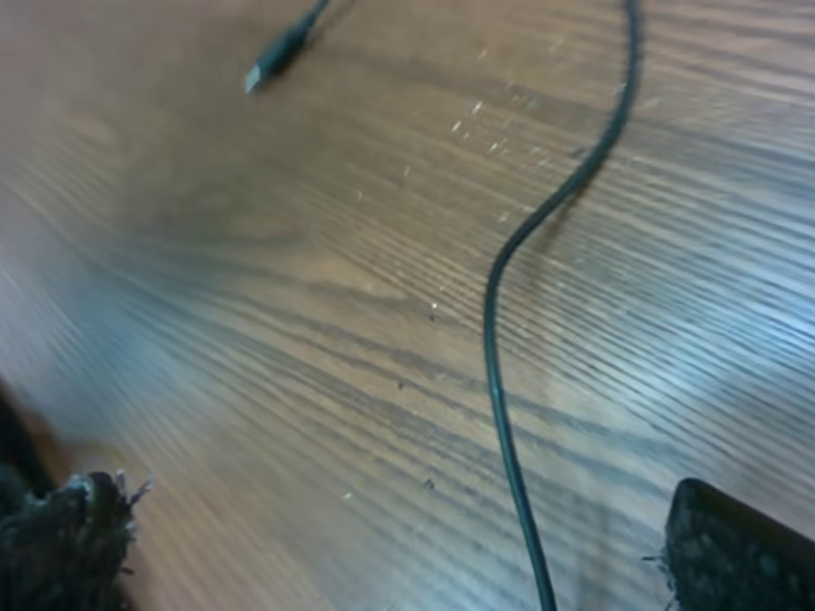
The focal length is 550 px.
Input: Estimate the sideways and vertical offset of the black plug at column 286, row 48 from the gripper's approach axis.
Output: left 6.1 cm, up 7.3 cm
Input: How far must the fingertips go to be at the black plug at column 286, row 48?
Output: 25.0 cm
